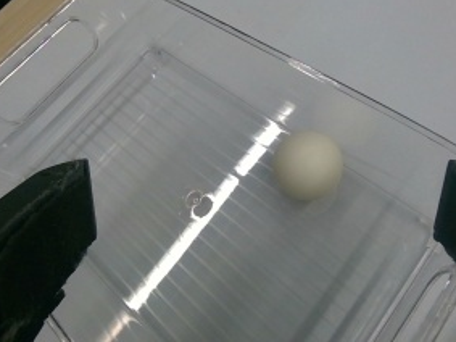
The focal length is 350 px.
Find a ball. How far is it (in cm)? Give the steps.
Pixel: (310, 166)
Edge pixels: (308, 131), (308, 200)
Apparent span = 200 − 131 = 69 px
True span ≈ 4.1 cm
Distance = focal length × true span / apparent span = 350 × 4.1 / 69 = 20.8 cm
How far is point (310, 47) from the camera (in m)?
0.275
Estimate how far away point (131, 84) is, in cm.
29.4
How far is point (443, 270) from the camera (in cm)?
19.9
